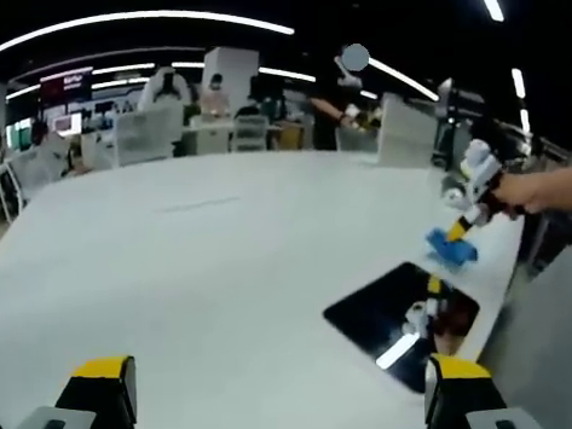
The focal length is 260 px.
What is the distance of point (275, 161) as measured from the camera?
3.743ft

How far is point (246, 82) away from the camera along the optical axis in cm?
457.8

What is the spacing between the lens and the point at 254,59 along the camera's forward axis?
4455 millimetres

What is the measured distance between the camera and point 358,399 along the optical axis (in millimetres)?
183

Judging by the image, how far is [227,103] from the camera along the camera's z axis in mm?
4463

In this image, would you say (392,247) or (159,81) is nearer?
(392,247)

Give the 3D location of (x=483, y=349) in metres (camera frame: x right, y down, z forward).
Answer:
(0.264, 0.165, 0.228)

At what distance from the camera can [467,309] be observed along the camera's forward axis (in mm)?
298

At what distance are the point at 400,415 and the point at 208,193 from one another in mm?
632

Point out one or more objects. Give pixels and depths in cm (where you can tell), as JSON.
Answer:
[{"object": "wide white counter", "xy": [212, 278], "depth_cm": 33.5}, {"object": "dark mirror", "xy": [397, 314]}]

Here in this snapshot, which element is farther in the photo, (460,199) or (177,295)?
(460,199)

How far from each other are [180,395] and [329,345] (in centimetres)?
16.0

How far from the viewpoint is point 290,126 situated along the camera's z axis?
410.7 centimetres

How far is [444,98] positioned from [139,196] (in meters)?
2.29

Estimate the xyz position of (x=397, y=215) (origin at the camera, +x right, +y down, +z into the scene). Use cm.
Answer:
(29.5, -0.3, 64.0)

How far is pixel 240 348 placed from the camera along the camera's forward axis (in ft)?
0.76

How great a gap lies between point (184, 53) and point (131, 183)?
4777 mm

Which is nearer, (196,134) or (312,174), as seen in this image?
(312,174)
